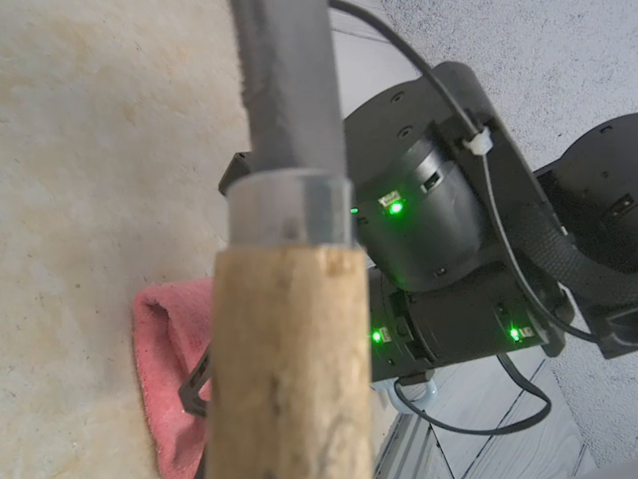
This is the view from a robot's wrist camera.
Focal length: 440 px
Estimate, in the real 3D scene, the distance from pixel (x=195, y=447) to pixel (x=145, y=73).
approximately 33.8 cm

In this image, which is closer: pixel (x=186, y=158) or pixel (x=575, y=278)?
pixel (x=575, y=278)

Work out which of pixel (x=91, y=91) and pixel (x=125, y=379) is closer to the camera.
pixel (x=125, y=379)

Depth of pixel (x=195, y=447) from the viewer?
approximately 28.8 cm

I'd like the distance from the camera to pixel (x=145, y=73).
approximately 43.6 cm

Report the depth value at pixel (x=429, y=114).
approximately 16.0 cm

